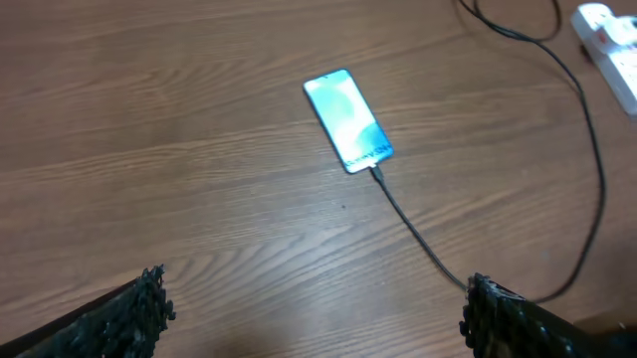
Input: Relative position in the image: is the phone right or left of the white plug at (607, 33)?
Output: left
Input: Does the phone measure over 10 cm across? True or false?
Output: False
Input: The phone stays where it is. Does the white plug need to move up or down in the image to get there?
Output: down
